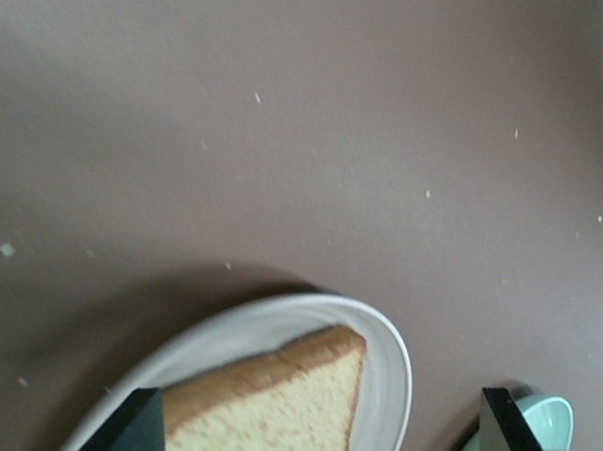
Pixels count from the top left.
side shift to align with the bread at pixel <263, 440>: left 3.1 cm
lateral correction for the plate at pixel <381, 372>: right 2.3 cm
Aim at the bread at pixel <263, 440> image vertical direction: down
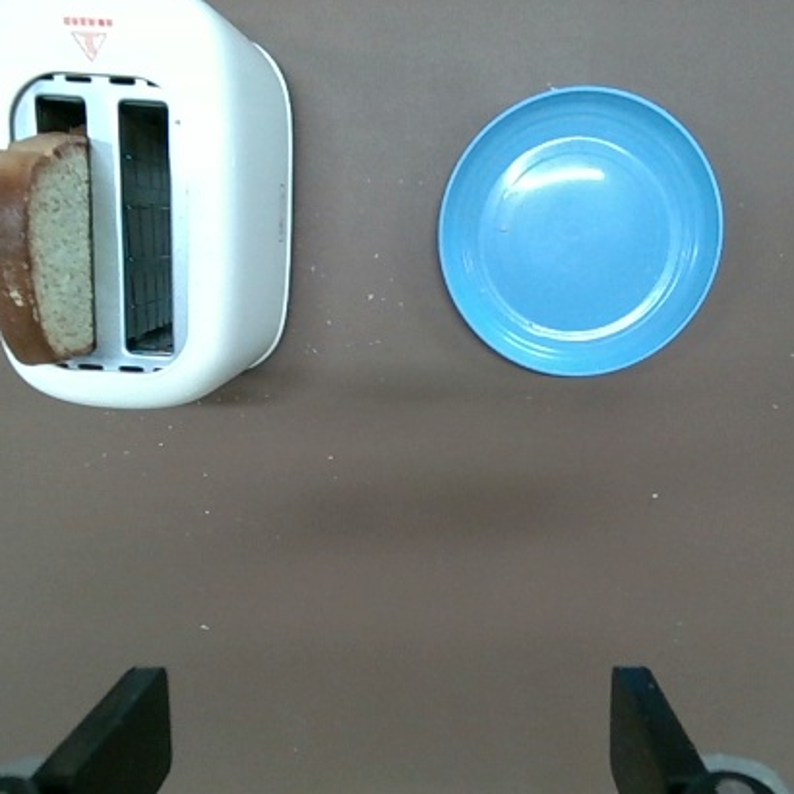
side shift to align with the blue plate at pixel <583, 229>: right 11.2 cm
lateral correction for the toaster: left 11.0 cm
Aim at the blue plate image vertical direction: up
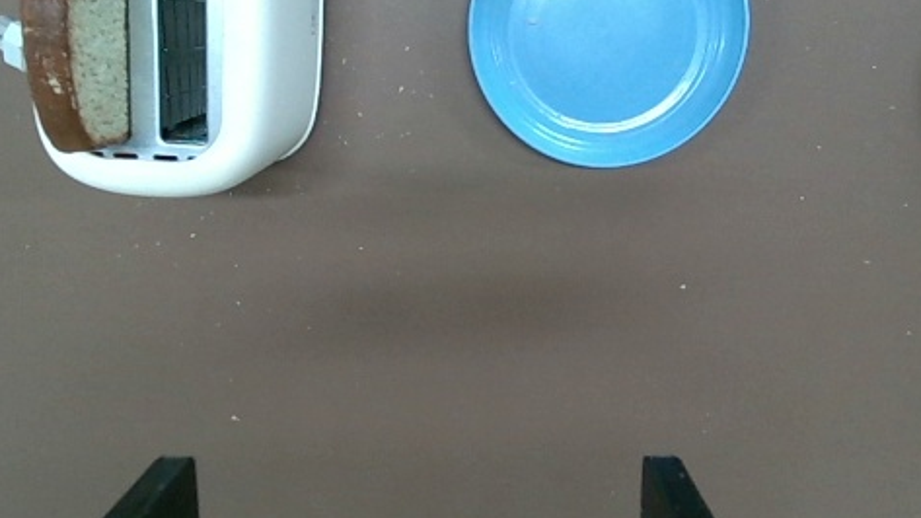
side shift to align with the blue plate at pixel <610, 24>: right 11.1 cm
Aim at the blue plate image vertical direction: up
